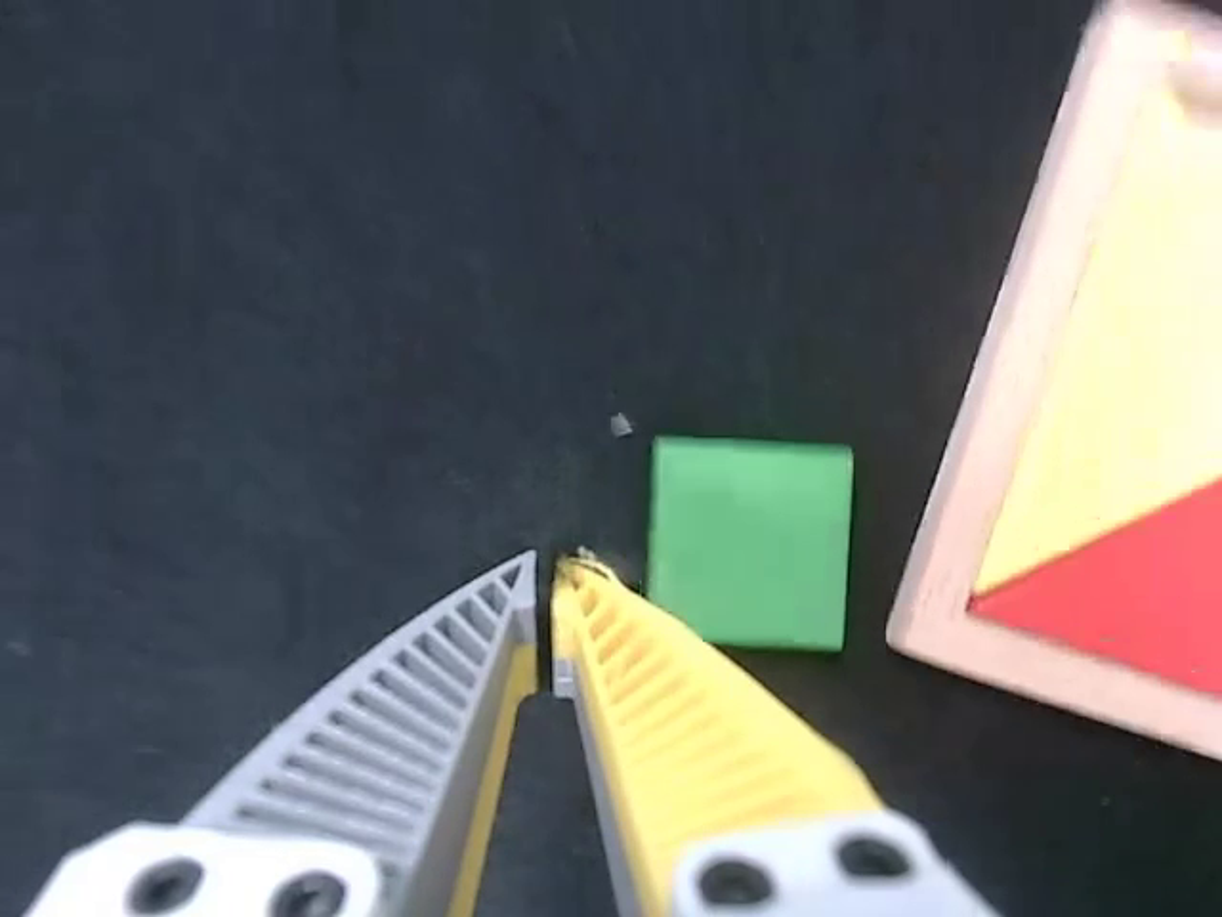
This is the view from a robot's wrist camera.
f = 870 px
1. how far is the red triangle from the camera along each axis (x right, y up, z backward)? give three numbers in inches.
(3.9, -1.1, -6.3)
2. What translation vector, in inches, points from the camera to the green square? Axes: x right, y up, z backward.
(1.1, -0.6, -6.1)
